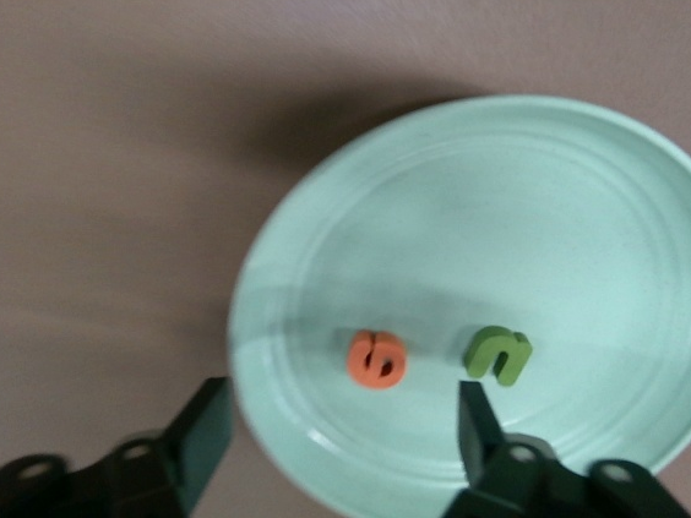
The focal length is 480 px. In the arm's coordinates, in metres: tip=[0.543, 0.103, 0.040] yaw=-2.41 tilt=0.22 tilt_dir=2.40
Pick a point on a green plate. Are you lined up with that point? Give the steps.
Green plate: at (621, 211)
Spot straight below the gripper: (350, 337)
Gap right in the picture ≈ 0.108 m
Gap up in the picture ≈ 0.053 m
Picture right, in the arm's axes = (cos(yaw), sin(yaw)) = (cos(-2.41), sin(-2.41)) = (-0.744, -0.668)
Picture up, in the arm's axes = (-sin(yaw), cos(yaw)) = (0.668, -0.744)
Move = gap right · picture right + gap up · picture up = 0.108 · (-0.744, -0.668) + 0.053 · (0.668, -0.744) = (-0.045, -0.112) m
Goal = tip + move = (0.543, 0.103) + (-0.045, -0.112) = (0.498, -0.009) m
Length of the move = √((-0.045)² + (-0.112)²) = 0.121 m
Lined up (within 0.02 m)? 0.121 ≥ 0.02, so no
